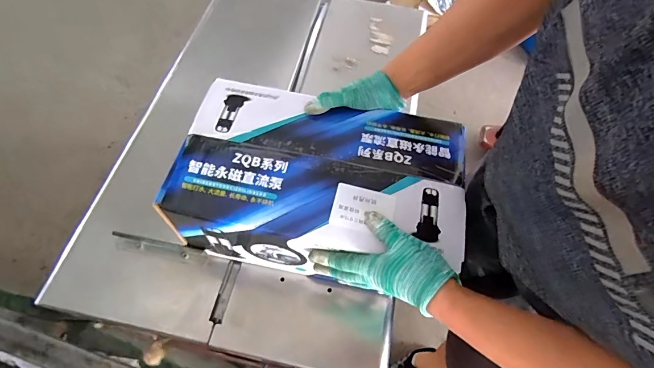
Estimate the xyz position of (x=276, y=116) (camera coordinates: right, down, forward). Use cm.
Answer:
(-7.5, -10.1, 55.5)

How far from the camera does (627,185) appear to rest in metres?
0.221

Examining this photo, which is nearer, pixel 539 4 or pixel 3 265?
pixel 539 4

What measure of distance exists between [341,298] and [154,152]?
0.476m

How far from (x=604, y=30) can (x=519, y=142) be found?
120 mm

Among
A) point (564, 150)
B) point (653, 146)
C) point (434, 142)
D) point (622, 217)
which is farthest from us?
point (434, 142)

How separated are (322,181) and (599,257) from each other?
0.315 m

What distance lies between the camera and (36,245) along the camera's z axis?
1.346m

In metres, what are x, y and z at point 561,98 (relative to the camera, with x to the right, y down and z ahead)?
(0.185, -0.067, 0.294)

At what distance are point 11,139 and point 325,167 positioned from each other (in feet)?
5.274

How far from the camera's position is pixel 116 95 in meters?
1.673

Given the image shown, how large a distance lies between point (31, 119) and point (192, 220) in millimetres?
1494

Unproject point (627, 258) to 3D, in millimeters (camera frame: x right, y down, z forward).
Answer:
(192, 47, 238)

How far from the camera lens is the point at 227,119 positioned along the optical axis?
0.542 m

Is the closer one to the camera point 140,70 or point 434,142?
point 434,142

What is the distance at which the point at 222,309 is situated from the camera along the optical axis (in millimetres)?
596

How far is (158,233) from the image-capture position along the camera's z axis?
708 millimetres

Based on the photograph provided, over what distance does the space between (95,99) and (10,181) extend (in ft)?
1.513

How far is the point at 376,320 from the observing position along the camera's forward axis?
0.703 m

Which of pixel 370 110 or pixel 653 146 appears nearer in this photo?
pixel 653 146

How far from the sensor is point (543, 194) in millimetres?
298

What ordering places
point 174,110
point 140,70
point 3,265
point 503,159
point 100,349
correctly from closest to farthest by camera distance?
point 503,159
point 174,110
point 100,349
point 3,265
point 140,70

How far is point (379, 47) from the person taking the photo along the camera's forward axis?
891 millimetres
